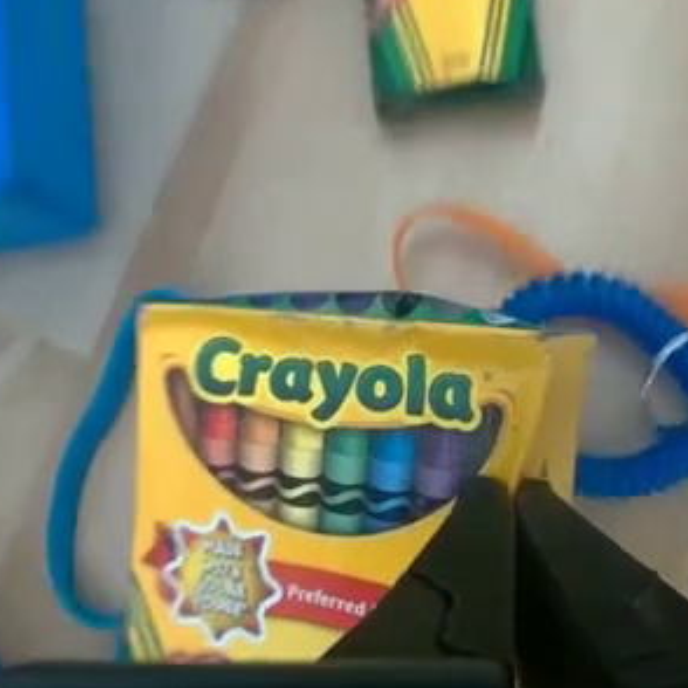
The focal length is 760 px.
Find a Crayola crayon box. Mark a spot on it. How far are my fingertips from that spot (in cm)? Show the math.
Where the fingertips would meet: pixel (518, 508), depth ≈ 10.9 cm
Crayola crayon box: pixel (455, 47), depth ≈ 16.0 cm
Ahead = object depth - fingertip depth = 16.0 - 10.9 = 5.1 cm
Right of the fingertips ≈ -0.8 cm
Down from the fingertips ≈ -8.8 cm
Distance = √(ahead² + right² + down²) = √(5.1² + (-0.8)² + (-8.8)²) = 10.2 cm
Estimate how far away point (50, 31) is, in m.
0.15
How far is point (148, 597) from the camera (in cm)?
11.8
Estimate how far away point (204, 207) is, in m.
0.17
